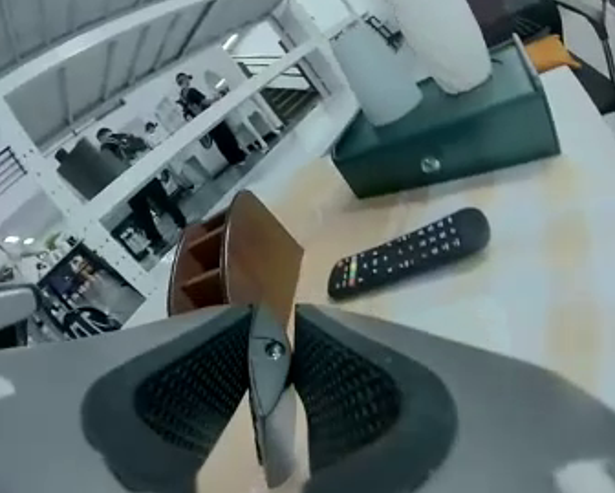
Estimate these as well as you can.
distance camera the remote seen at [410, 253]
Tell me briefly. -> The remote seen at [410, 253] lies at roughly 0.237 metres from the camera.
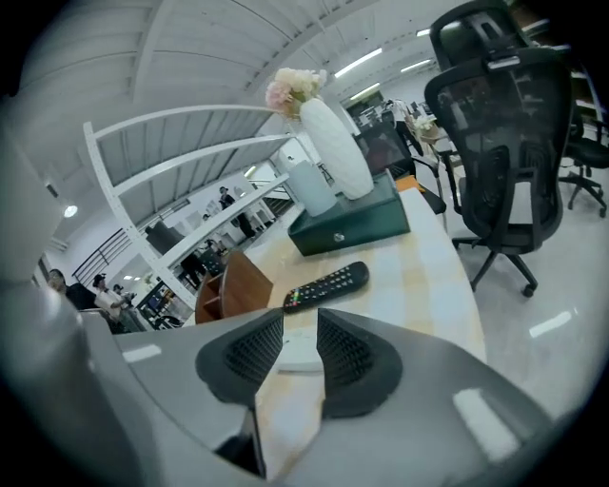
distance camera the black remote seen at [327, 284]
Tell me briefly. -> The black remote seen at [327, 284] lies at roughly 0.209 metres from the camera.
